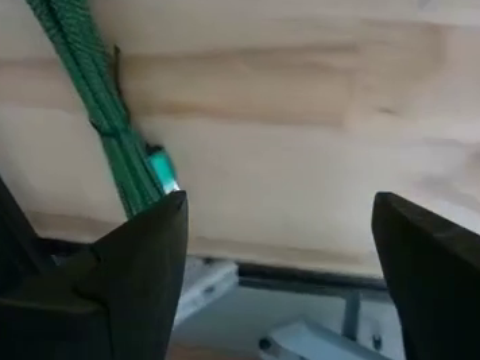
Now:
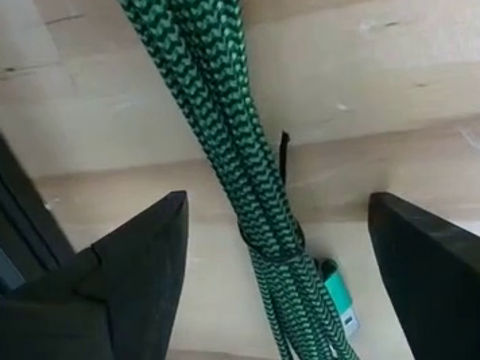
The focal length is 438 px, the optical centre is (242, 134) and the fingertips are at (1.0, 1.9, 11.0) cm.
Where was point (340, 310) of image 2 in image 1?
[164, 182]
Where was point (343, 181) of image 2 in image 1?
[160, 85]
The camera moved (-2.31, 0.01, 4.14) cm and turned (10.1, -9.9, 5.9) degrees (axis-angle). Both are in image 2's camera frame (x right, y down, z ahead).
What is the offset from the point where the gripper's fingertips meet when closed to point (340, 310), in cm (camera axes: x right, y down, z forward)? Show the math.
Match in image 1: (164, 182)
Lens distortion: small
With the camera's turn undone = (164, 182) rotated by (-10.1, 9.9, -5.9) degrees = (249, 265)
Disparity in x = 249 - 340 = -91 px
Pixels from centre = 249 - 242 = 7 px
Depth = (focal length * move right - pixels from centre * move ahead) / disparity = (438 * (-2.31) - 7 * 4.14) / (-91) = (-1011.78 - 28.98) / (-91) = -1040.76 / (-91) = 11.4 cm
Right of the camera = (x - centre x) * depth / focal length = (340 - 242) * 11.4 / 438 = 2.6 cm
Down from the camera = (y - centre y) * depth / focal length = (310 - 134) * 11.4 / 438 = 4.6 cm
Offset = (right, down, depth) - fingertips = (2.6, 4.6, 11.4) - (1.0, 1.9, 11.0) = (1.6, 2.7, 0.4) cm
Between the fingers? no
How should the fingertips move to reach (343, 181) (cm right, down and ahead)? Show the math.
Match in image 1: (160, 85)
Lens distortion: small
With the camera's turn undone = (160, 85) rotated by (-10.1, 9.9, -5.9) degrees = (236, 167)
Disparity in x = 236 - 343 = -107 px
Pixels from centre = 236 - 242 = -6 px
Depth = (focal length * move right - pixels from centre * move ahead) / disparity = (438 * (-2.31) - (-6) * 4.14) / (-107) = (-1011.78 - (-24.84)) / (-107) = -986.94 / (-107) = 9.2 cm
Right of the camera = (x - centre x) * depth / focal length = (343 - 242) * 9.2 / 438 = 2.1 cm
Down from the camera = (y - centre y) * depth / focal length = (181 - 134) * 9.2 / 438 = 1.0 cm
Offset = (right, down, depth) - fingertips = (2.1, 1.0, 9.2) - (1.0, 1.9, 11.0) = (1.1, -0.9, -1.8) cm
Between the fingers? maybe
